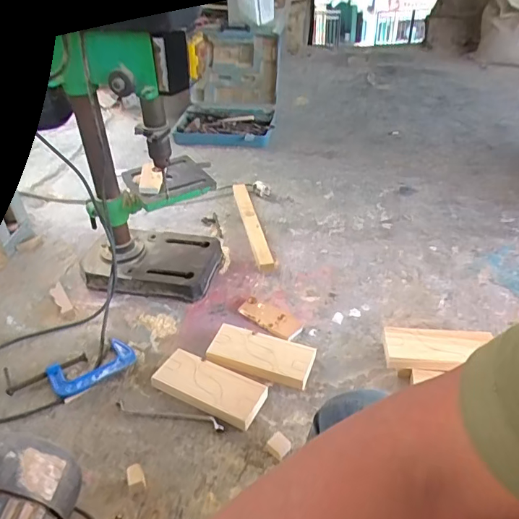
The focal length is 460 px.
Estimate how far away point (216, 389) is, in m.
0.733
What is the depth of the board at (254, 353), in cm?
80.0
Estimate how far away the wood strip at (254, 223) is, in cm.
114.7
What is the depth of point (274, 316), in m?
0.881
